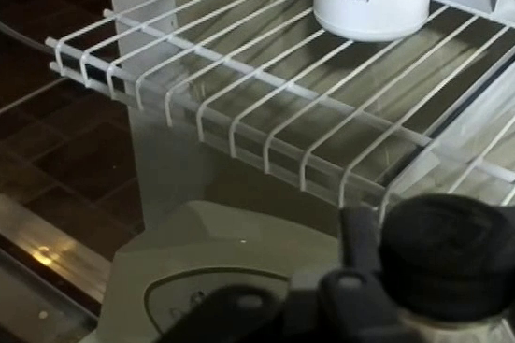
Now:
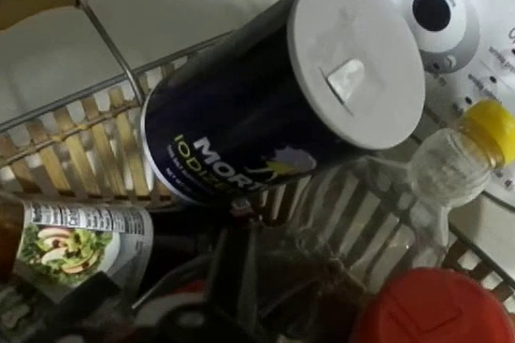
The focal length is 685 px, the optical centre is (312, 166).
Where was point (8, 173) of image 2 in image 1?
out of view
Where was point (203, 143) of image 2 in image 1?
out of view
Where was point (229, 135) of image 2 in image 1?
out of view
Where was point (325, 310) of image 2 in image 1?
out of view
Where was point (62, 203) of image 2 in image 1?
out of view
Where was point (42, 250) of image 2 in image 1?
out of view
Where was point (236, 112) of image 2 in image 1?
out of view
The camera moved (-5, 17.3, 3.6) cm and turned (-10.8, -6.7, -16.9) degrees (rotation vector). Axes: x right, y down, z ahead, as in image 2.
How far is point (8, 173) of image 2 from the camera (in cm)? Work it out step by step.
In image 1: out of view, so can't triangulate
Depth ≈ 36.1 cm
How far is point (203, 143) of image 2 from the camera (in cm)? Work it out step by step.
In image 1: out of view, so can't triangulate
Depth ≈ 34.0 cm
